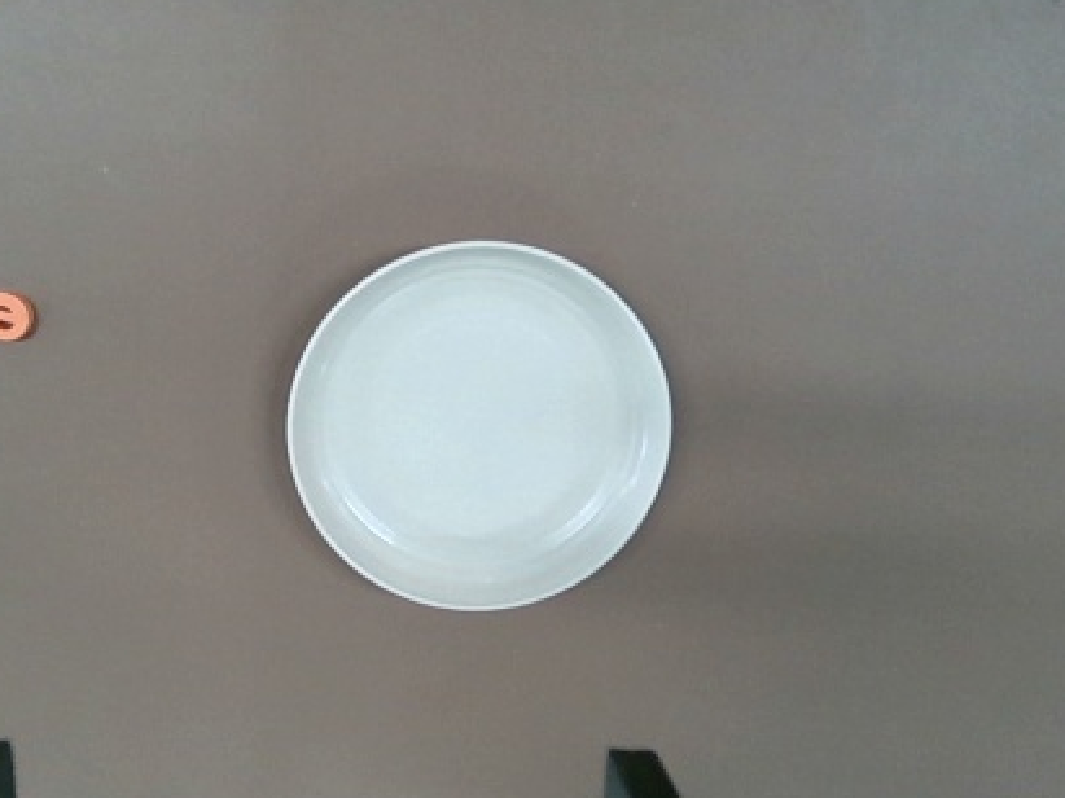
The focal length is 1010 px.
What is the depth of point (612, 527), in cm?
53.7
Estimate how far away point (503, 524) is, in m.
0.552
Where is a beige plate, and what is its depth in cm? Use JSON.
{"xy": [478, 426], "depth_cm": 53.9}
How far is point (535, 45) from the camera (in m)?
0.498
